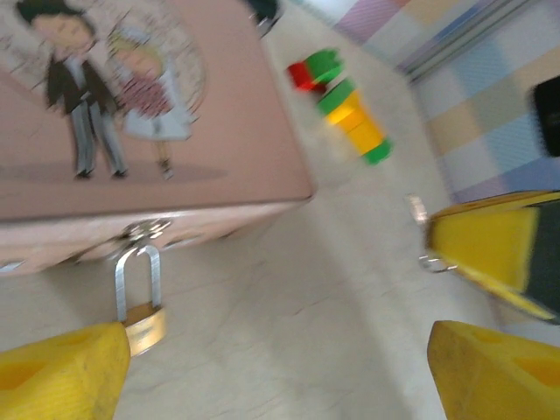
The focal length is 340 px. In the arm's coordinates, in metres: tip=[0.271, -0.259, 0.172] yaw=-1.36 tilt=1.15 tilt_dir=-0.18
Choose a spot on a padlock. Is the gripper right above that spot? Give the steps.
Padlock: at (142, 321)
Going straight down, the gripper lands at: (101, 381)
Error right in the image ≈ 0.007 m
Error up in the image ≈ 0.030 m
Image right, in the arm's axes = (cos(yaw), sin(yaw)) = (cos(-1.36), sin(-1.36)) = (0.209, -0.978)
Image up, in the arm's axes = (-sin(yaw), cos(yaw)) = (0.978, 0.209)
Move = error right · image right + error up · image up = 0.007 · (0.209, -0.978) + 0.030 · (0.978, 0.209) = (0.031, -0.001) m
New position = tip + move = (0.271, -0.259) + (0.031, -0.001) = (0.302, -0.260) m
Distance to move = √(0.031² + (-0.001)²) = 0.031 m
Lined up (within 0.02 m)? 0.031 ≥ 0.02, so no
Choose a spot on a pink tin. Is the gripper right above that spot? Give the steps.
Pink tin: at (244, 131)
Going straight down, the gripper lands at: (101, 381)
Error right in the image ≈ 0.026 m
Error up in the image ≈ 0.139 m
Image right, in the arm's axes = (cos(yaw), sin(yaw)) = (cos(-1.36), sin(-1.36)) = (0.209, -0.978)
Image up, in the arm's axes = (-sin(yaw), cos(yaw)) = (0.978, 0.209)
Move = error right · image right + error up · image up = 0.026 · (0.209, -0.978) + 0.139 · (0.978, 0.209) = (0.141, 0.004) m
New position = tip + move = (0.271, -0.259) + (0.141, 0.004) = (0.412, -0.255) m
Distance to move = √(0.141² + 0.004²) = 0.141 m
Lined up (within 0.02 m)? 0.141 ≥ 0.02, so no
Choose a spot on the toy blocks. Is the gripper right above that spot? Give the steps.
Toy blocks: at (350, 109)
Going straight down, the gripper lands at: (101, 381)
Error right in the image ≈ 0.216 m
Error up in the image ≈ 0.328 m
Image right, in the arm's axes = (cos(yaw), sin(yaw)) = (cos(-1.36), sin(-1.36)) = (0.209, -0.978)
Image up, in the arm's axes = (-sin(yaw), cos(yaw)) = (0.978, 0.209)
Move = error right · image right + error up · image up = 0.216 · (0.209, -0.978) + 0.328 · (0.978, 0.209) = (0.366, -0.143) m
New position = tip + move = (0.271, -0.259) + (0.366, -0.143) = (0.637, -0.402) m
Distance to move = √(0.366² + (-0.143)²) = 0.393 m
Lined up (within 0.02 m)? 0.393 ≥ 0.02, so no
